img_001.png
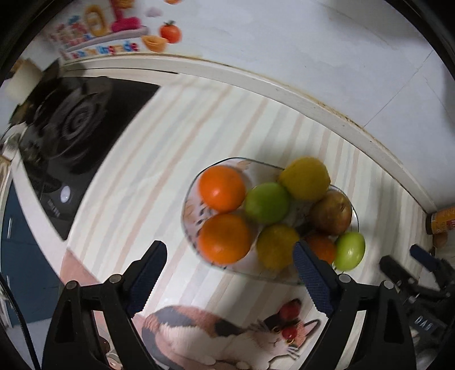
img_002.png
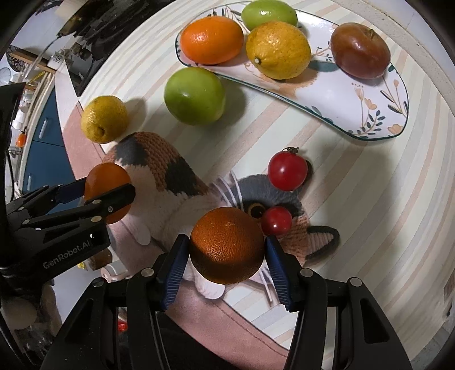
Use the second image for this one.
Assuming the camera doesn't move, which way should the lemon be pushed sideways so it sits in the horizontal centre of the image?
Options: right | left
right

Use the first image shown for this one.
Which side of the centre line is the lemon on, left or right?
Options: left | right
right

